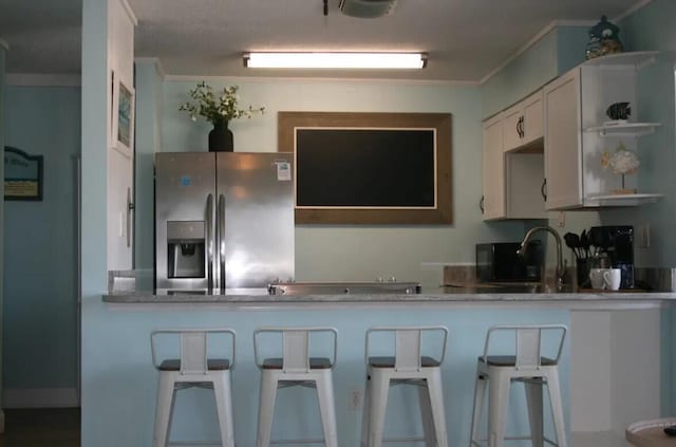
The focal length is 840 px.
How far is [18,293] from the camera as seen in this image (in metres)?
6.31

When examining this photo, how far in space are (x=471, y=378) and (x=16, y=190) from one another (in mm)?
3877

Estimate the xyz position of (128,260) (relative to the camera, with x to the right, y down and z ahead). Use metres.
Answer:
(-1.14, 0.20, 4.59)

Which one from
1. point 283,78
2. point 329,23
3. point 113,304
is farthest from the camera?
point 283,78

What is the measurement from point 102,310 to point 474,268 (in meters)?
3.15

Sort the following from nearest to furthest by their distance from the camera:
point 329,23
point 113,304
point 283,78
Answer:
point 113,304 → point 329,23 → point 283,78

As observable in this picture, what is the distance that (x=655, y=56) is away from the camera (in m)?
4.29

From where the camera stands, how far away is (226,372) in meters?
3.65

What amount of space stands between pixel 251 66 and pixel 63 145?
1.79m

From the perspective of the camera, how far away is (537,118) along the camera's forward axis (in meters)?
5.17

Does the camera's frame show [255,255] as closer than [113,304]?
No

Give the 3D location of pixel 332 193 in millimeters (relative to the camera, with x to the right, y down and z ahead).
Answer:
(-43, -218, 6230)

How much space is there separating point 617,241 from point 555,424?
1208 mm

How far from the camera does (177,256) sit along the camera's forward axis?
18.2ft

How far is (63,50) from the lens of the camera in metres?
5.52

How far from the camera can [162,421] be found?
361 cm

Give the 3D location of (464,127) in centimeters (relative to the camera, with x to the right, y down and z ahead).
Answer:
(96, -73, 639)

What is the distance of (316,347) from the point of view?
13.4ft

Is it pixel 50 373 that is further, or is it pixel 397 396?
pixel 50 373

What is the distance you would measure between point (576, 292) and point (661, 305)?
16.3 inches

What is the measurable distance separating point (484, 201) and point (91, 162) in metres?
3.24

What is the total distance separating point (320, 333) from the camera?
13.4 ft

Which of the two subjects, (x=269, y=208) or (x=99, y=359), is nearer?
(x=99, y=359)
